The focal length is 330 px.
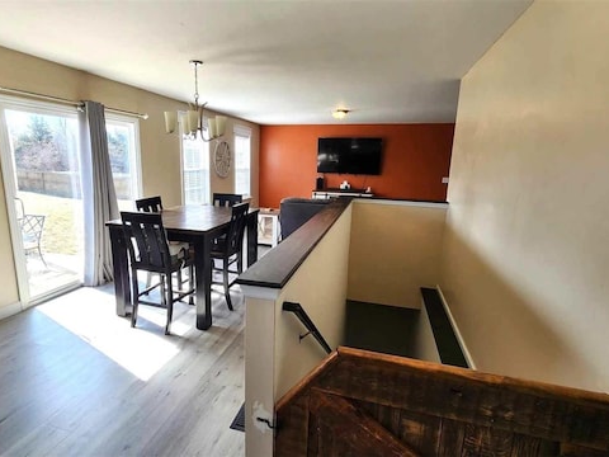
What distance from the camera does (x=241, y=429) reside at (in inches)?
73.6

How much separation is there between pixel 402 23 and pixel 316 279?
1728 millimetres

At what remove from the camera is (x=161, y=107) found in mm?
4690

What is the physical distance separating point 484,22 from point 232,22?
1592 millimetres

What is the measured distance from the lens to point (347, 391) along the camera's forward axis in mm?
1142

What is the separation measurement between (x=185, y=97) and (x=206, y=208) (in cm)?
191

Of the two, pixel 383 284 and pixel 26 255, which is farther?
pixel 383 284

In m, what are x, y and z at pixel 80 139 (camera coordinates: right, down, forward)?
(-2.45, -0.97, 3.46)

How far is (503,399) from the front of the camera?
1.02m

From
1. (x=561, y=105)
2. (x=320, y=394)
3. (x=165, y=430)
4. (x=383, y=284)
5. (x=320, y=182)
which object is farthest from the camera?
(x=320, y=182)

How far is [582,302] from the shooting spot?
4.23 feet

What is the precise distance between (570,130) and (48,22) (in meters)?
3.06

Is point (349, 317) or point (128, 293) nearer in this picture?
point (128, 293)

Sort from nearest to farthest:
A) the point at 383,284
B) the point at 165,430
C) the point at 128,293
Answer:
the point at 165,430 < the point at 128,293 < the point at 383,284

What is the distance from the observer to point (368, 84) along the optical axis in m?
3.94

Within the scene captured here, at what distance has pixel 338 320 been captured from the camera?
3.38 metres

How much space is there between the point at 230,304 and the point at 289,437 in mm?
2258

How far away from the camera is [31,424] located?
1.78 meters

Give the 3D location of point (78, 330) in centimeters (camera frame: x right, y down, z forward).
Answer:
(-198, 89, 276)

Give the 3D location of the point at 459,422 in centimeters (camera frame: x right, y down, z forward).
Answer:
(47, 59, 107)

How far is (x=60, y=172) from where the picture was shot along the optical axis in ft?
11.1

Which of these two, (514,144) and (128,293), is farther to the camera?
(128,293)

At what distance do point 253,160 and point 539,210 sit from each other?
7090mm
